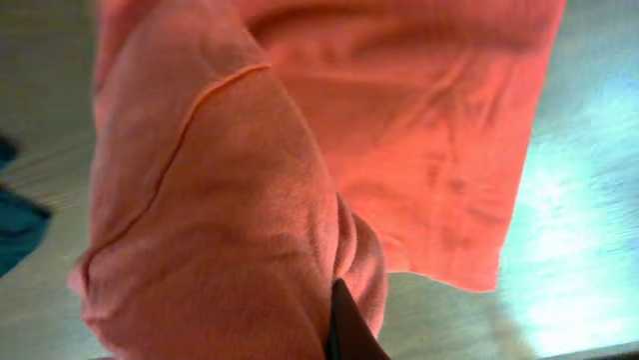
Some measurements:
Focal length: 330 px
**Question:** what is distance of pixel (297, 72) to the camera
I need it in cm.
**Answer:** about 17.8 cm

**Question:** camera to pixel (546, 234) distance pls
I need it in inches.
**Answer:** about 9.4 in

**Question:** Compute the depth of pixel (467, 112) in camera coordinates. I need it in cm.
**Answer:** about 18.2 cm

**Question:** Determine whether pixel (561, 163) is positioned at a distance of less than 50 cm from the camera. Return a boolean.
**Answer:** true

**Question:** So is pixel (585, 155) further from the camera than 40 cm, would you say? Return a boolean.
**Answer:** false

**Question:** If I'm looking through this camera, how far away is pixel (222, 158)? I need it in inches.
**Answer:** about 3.9 in

